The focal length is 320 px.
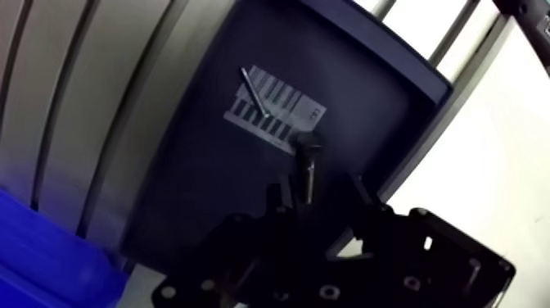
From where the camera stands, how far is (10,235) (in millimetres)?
181

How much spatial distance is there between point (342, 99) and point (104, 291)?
21.9 centimetres

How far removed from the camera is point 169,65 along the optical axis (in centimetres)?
17.1

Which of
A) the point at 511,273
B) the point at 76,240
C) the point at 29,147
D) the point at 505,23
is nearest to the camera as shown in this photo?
the point at 511,273

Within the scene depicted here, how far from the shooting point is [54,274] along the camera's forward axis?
0.186 m

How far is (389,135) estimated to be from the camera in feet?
0.616

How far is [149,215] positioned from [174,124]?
73mm

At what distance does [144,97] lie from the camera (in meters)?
0.179

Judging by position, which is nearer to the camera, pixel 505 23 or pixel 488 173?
pixel 505 23

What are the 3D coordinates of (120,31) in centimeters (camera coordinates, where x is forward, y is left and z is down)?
(16.0, 8.3, -7.4)

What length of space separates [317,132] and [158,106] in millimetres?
98

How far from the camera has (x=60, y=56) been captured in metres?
0.163

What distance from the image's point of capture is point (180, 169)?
0.645 feet

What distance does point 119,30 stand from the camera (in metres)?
0.159

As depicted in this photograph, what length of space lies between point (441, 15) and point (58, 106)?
26.2 centimetres

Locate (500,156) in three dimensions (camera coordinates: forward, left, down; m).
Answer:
(0.194, -0.185, -0.001)

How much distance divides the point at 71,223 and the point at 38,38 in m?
0.148

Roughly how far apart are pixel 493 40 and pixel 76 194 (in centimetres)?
32.3

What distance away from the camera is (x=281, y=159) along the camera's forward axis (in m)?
0.195

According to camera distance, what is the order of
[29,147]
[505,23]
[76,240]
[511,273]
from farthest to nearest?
[76,240]
[29,147]
[505,23]
[511,273]

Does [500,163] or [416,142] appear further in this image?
[500,163]

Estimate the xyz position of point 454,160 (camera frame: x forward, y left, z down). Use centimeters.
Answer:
(19.5, -13.7, 0.2)

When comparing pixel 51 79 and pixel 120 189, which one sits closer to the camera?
pixel 51 79
